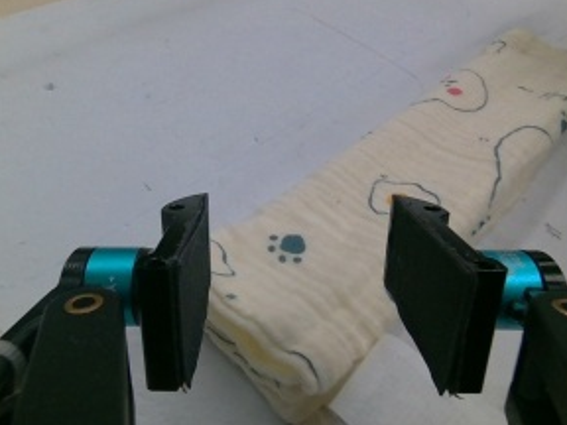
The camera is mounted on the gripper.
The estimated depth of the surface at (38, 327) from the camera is 6 cm.
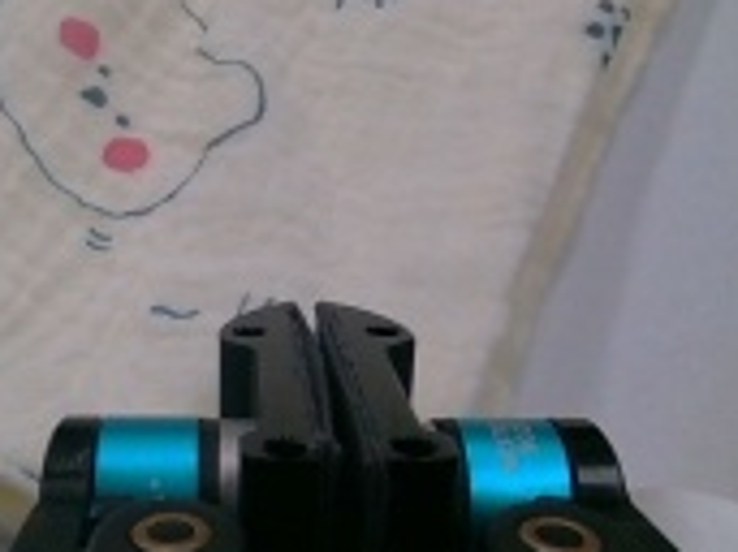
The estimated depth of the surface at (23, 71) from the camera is 16 cm.
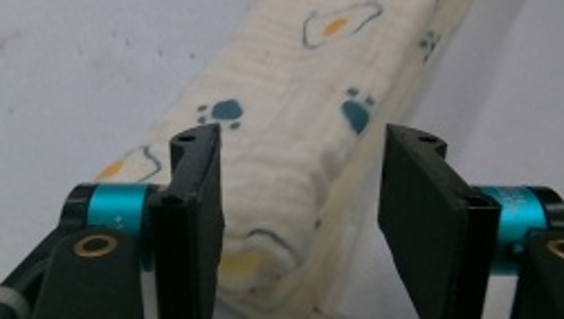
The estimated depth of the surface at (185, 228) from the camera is 7 cm.
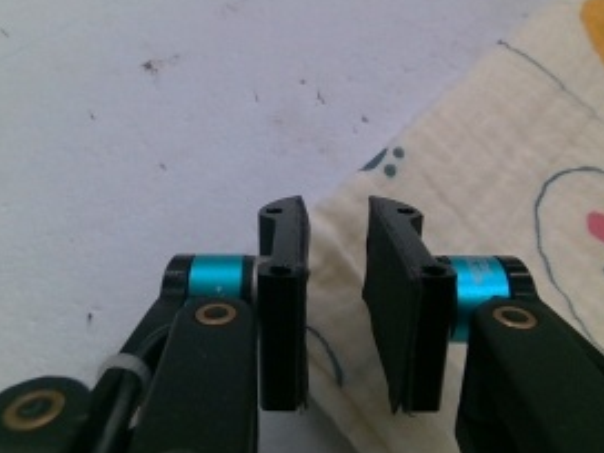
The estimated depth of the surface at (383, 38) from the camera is 17 cm.
